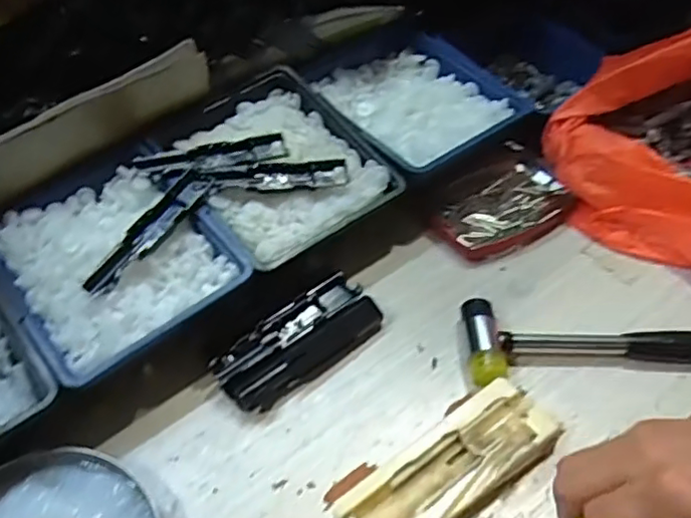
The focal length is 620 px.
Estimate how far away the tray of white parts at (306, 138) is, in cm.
49.4
